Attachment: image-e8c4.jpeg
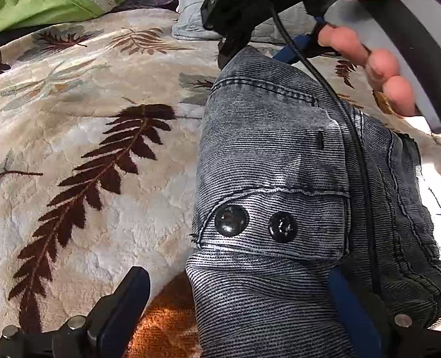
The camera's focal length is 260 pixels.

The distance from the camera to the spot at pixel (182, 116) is 9.4 inches.
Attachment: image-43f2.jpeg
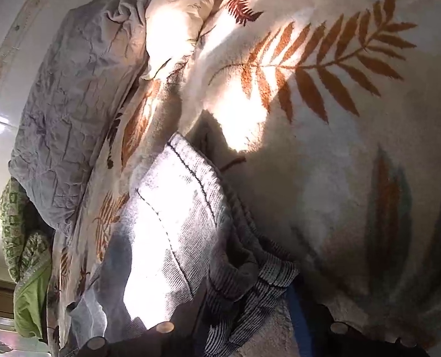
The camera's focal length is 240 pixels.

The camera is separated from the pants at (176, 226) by 6.7 inches.
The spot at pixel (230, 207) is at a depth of 5.3 inches.
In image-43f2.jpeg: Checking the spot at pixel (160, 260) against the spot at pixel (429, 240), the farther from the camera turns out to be the spot at pixel (160, 260).
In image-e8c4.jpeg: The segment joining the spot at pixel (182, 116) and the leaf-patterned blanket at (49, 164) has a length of 5.1 inches.
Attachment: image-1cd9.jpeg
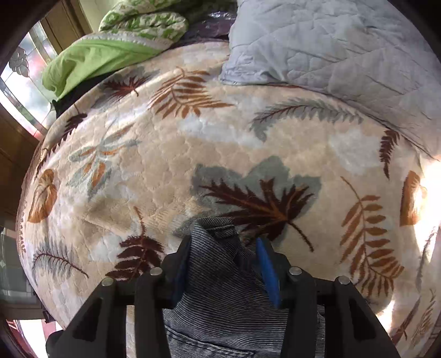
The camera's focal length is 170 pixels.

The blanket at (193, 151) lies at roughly 8.1 inches from the camera.
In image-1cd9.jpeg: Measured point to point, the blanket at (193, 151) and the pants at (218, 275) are 5.9 inches apart.
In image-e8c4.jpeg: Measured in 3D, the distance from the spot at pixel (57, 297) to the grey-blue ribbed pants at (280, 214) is 5.0 inches.
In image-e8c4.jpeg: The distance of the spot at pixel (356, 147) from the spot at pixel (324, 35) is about 2.9 inches.
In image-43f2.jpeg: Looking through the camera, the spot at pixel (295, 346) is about 3.9 inches away.
